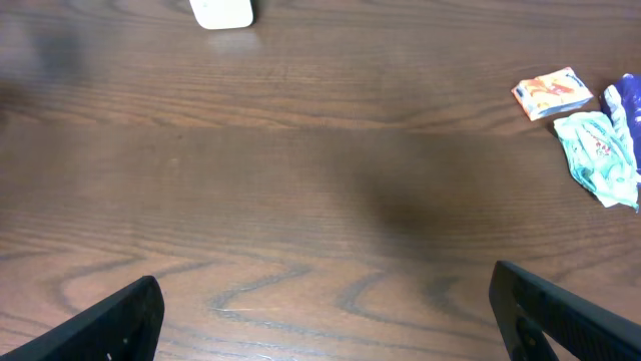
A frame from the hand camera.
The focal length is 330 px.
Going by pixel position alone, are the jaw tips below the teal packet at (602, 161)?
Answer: Yes.
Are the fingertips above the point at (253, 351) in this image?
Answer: Yes.
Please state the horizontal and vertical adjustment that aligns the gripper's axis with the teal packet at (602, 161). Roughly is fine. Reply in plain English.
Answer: Go 31 cm to the right and 6 cm down.
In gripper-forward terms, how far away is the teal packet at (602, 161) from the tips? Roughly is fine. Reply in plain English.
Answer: The teal packet at (602, 161) is 26 cm ahead.
